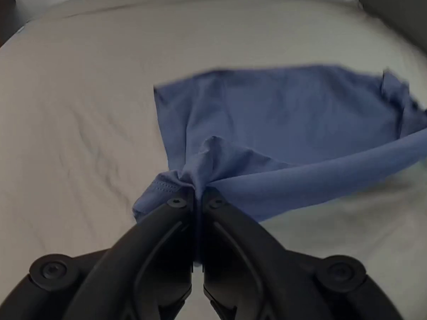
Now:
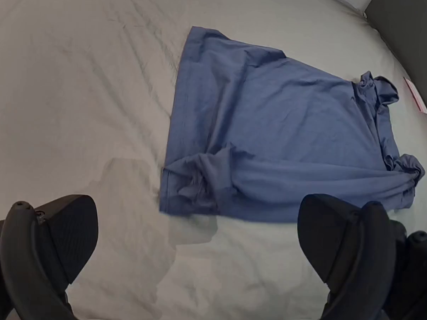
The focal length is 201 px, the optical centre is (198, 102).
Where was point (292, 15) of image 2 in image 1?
[299, 49]
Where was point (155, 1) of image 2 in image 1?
[109, 105]
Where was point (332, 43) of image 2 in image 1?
[357, 69]
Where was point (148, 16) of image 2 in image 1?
[102, 141]
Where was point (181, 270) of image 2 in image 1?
out of view
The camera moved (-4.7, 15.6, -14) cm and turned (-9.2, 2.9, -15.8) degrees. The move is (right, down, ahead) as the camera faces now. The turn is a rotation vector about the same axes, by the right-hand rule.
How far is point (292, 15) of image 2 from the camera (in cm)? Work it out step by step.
In image 1: (299, 49)
Lens distortion: too large to triangulate
Depth by eye ≈ 58.0 cm
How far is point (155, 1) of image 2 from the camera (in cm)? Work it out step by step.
In image 1: (109, 105)
Lens distortion: too large to triangulate
Depth by eye ≈ 43.8 cm
